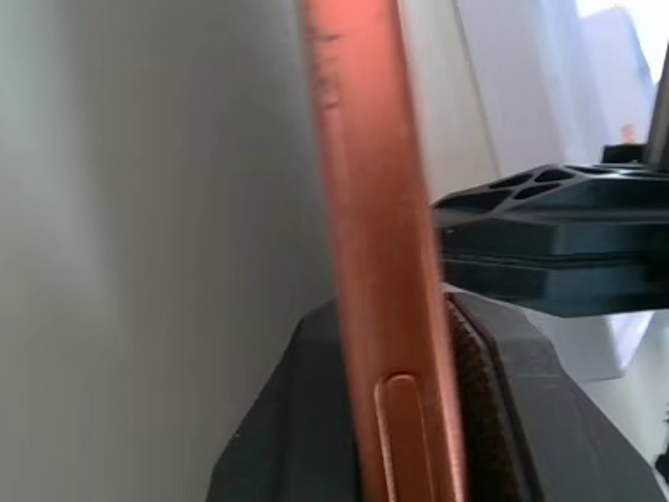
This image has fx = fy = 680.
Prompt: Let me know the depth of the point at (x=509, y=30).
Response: Around 25.2 centimeters.

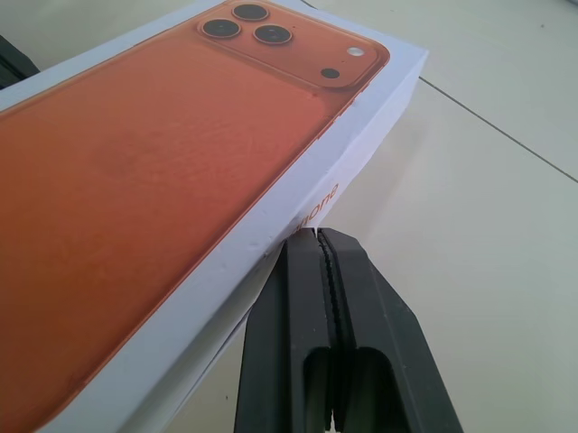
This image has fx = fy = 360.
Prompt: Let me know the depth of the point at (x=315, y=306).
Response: Around 6.4 centimeters.

